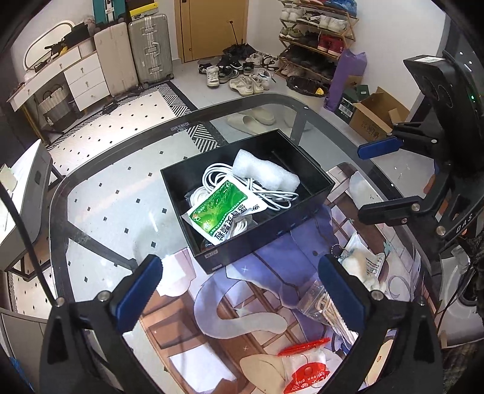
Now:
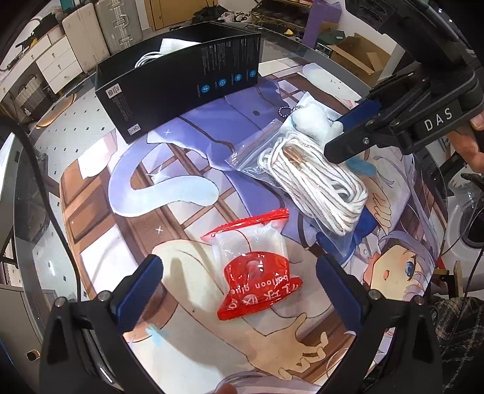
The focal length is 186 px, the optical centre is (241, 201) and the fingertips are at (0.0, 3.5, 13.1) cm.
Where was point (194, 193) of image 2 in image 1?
[271, 325]
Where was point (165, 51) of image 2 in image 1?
[238, 172]
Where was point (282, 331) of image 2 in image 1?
out of view
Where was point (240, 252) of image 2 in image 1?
[302, 364]
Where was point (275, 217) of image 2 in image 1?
[322, 342]
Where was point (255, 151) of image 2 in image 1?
[315, 298]
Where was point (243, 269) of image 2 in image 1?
[302, 372]
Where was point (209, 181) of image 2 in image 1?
[281, 317]
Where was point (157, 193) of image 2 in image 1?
[242, 324]
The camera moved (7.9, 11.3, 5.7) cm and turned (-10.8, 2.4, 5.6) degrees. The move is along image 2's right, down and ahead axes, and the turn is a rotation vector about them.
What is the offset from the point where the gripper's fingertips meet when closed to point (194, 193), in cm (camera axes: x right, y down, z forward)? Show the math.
In image 1: (271, 325)
Lens distortion: too large to triangulate
Estimated depth ~ 15.2 cm
Right of the camera = (x - centre x) * depth / focal length = (194 - 241) * 15.2 / 186 = -3.8 cm
Down from the camera = (y - centre y) * depth / focal length = (193 - 201) * 15.2 / 186 = -0.7 cm
Offset = (right, down, depth) - fingertips = (-3.8, -0.7, 15.2) - (0.0, 3.5, 13.1) = (-3.8, -4.2, 2.1) cm
Between the fingers? no
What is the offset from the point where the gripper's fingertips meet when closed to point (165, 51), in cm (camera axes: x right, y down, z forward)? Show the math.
In image 1: (238, 172)
Lens distortion: too large to triangulate
Estimated depth ~ 16.5 cm
Right of the camera ~ -9.7 cm
Down from the camera ~ -19.1 cm
Offset = (right, down, depth) - fingertips = (-9.7, -19.1, 16.5) - (0.0, 3.5, 13.1) = (-9.7, -22.6, 3.4) cm
Between the fingers? no
